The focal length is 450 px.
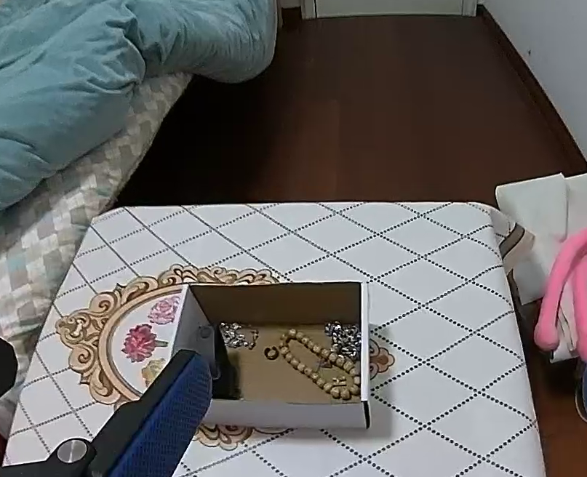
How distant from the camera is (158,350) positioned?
1.592 ft

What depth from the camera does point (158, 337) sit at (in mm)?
496

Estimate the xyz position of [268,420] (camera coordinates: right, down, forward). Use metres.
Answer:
(-0.028, 0.164, 0.386)

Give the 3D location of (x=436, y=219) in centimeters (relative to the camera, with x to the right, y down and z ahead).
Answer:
(18.1, -2.4, 55.0)

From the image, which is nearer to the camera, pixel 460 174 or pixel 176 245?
pixel 176 245

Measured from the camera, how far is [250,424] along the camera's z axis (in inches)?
15.80

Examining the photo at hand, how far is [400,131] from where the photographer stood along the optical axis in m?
1.45

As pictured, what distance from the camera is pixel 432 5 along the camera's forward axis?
2.11 m

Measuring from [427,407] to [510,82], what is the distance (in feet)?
5.39

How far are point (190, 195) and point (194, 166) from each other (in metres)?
0.15

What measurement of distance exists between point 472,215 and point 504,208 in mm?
415

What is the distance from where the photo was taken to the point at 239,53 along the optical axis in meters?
1.16

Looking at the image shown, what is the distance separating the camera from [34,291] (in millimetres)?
568

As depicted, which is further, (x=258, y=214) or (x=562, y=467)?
(x=562, y=467)

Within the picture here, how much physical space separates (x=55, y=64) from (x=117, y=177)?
0.24 meters

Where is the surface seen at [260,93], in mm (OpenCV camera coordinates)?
(-150, -576, 1741)

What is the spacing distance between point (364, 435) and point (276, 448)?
8.4 centimetres

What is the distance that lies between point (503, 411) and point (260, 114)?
4.748 feet

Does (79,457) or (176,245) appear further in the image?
(176,245)

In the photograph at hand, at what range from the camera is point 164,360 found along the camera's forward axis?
0.47 metres

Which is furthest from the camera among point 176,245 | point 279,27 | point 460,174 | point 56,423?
point 279,27

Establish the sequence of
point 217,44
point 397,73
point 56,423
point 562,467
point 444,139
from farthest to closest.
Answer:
point 397,73, point 444,139, point 217,44, point 562,467, point 56,423

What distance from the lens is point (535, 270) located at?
0.76 meters
